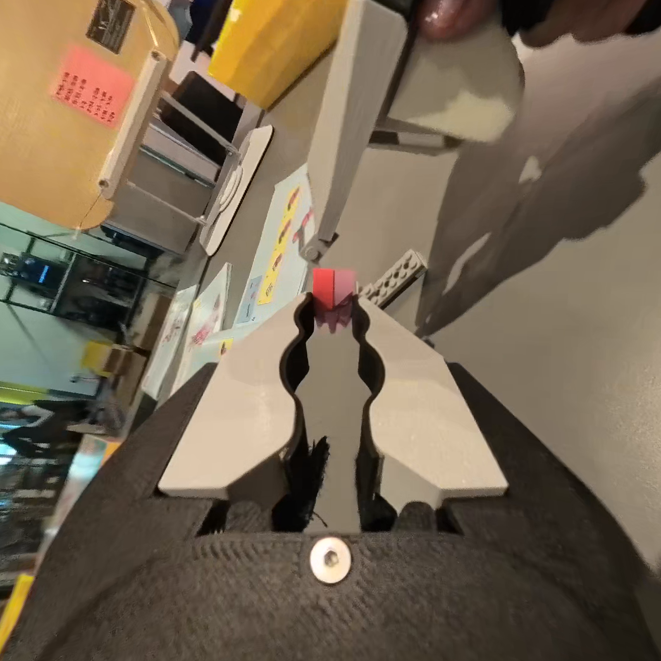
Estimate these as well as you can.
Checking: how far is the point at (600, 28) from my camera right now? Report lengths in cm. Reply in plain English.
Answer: From the viewpoint of this photo, the point at (600, 28) is 11.2 cm away.
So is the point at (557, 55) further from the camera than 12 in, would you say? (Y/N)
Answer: N.
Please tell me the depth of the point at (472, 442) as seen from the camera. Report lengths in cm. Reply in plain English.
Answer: The depth of the point at (472, 442) is 7.3 cm.
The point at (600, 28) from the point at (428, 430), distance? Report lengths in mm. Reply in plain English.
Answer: The point at (428, 430) lies at a distance from the point at (600, 28) of about 148 mm.
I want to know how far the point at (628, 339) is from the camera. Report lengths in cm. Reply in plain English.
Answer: The estimated depth of the point at (628, 339) from the camera is 11.3 cm.
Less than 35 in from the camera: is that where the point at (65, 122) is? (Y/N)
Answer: Y.
